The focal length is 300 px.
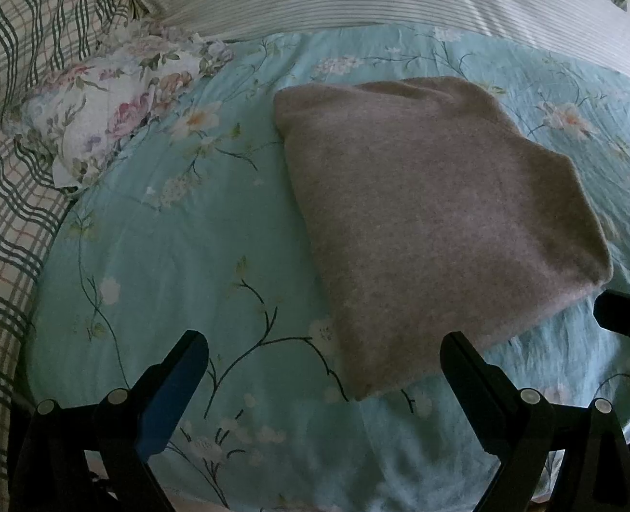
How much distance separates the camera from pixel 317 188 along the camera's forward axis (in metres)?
0.219

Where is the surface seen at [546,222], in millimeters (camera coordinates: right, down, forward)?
(173, -24, 174)

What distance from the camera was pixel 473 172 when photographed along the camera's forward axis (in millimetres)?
201

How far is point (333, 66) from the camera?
1.322 feet

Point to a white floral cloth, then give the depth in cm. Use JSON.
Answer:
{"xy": [103, 119], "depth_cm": 35.6}

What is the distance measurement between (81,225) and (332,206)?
13.27 inches

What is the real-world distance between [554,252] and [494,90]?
0.324 meters

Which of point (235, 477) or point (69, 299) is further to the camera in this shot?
point (69, 299)

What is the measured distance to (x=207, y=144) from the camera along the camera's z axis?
0.348 metres

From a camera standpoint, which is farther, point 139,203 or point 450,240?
point 139,203

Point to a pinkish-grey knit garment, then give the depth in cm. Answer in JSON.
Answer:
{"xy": [431, 225], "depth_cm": 18.4}

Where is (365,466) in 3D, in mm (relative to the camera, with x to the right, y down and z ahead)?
(29, 124, 143)

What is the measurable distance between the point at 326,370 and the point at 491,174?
0.189 metres

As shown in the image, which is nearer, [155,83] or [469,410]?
[469,410]

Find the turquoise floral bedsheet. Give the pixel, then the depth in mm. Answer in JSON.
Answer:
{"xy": [176, 263], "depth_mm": 246}

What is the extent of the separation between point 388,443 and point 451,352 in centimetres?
8.9

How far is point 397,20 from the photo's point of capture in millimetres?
443

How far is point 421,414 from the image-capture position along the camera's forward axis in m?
0.152

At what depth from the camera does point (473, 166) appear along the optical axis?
20.4 centimetres

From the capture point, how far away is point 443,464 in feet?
0.438
